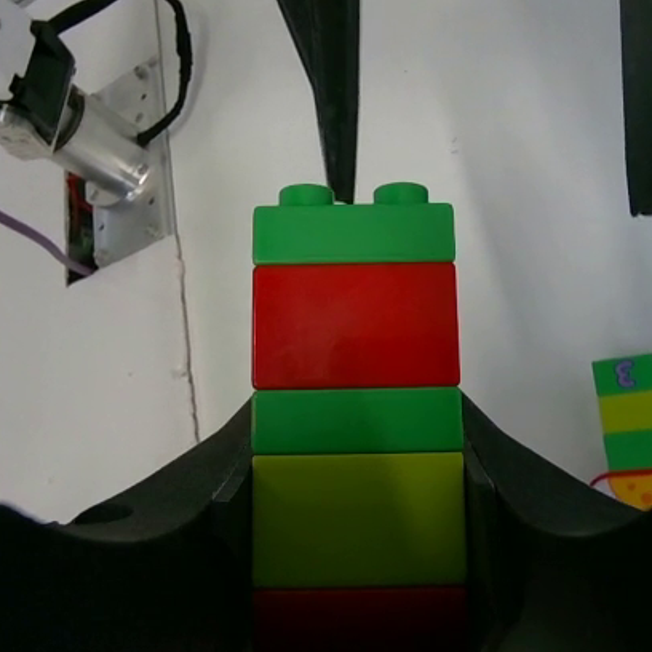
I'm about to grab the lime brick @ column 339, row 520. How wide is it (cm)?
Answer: About 1.8 cm.
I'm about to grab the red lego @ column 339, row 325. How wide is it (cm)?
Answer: About 1.9 cm.
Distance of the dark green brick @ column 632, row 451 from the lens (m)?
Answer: 0.313 m or so.
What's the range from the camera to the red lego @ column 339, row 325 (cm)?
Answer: I'd say 9.5 cm.
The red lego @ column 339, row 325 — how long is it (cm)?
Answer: That's around 3.1 cm.
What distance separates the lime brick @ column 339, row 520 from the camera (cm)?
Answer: It's about 9.1 cm away.
